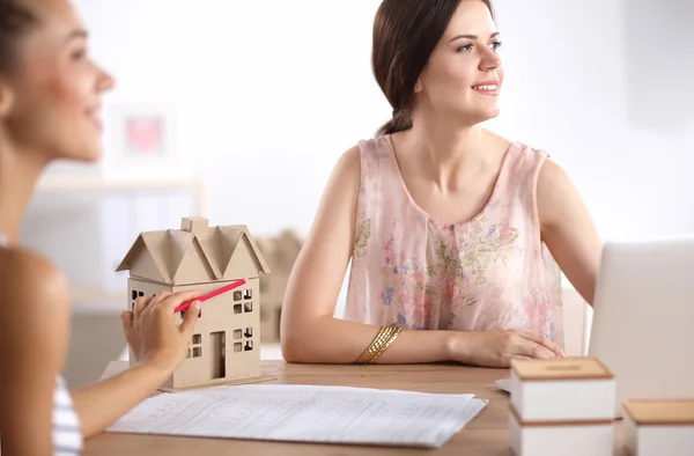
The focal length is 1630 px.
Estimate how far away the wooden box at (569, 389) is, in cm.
170.2
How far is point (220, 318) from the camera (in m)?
1.991
